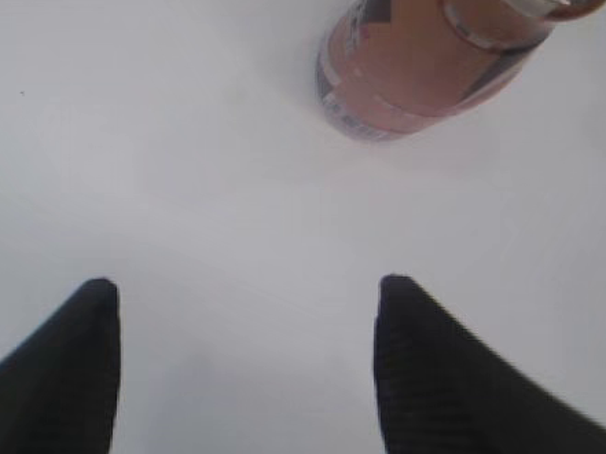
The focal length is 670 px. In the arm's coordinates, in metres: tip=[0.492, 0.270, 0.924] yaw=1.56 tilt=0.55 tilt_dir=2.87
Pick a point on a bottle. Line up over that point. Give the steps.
Bottle: pixel (448, 25)
Where the gripper would land: (182, 288)
Gap right in the image ≈ 0.065 m
Gap up in the image ≈ 0.078 m
Image right, in the arm's axes = (cos(yaw), sin(yaw)) = (cos(1.56), sin(1.56)) = (0.011, 1.000)
Image up, in the arm's axes = (-sin(yaw), cos(yaw)) = (-1.000, 0.011)
Move = gap right · image right + gap up · image up = 0.065 · (0.011, 1.000) + 0.078 · (-1.000, 0.011) = (-0.077, 0.066) m
New position = tip + move = (0.492, 0.270) + (-0.077, 0.066) = (0.415, 0.336) m
Length of the move = √((-0.077)² + 0.066²) = 0.101 m
Already lined up (within 0.02 m)? 0.101 ≥ 0.02, so no
